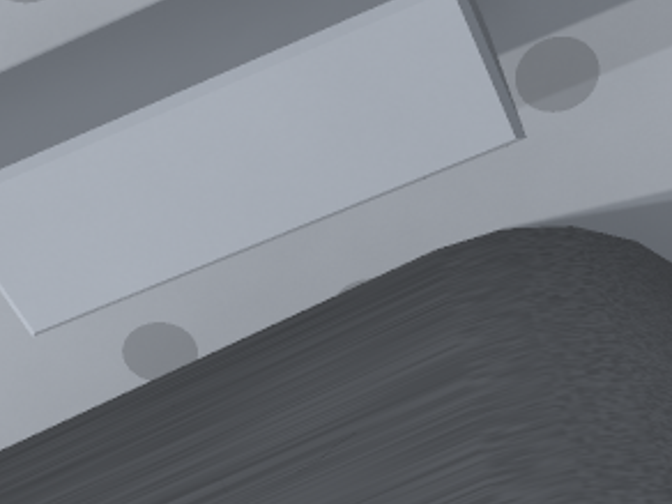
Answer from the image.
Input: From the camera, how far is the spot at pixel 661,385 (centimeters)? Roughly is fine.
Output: It's about 24 cm away.
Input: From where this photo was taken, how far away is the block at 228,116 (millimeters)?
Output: It's 208 mm away.
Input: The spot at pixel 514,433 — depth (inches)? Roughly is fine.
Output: Somewhere near 9 in.
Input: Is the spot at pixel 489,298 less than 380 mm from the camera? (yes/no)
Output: yes
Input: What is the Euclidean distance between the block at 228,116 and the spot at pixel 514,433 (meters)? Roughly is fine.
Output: approx 0.07 m
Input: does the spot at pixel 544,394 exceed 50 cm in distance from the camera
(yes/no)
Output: no
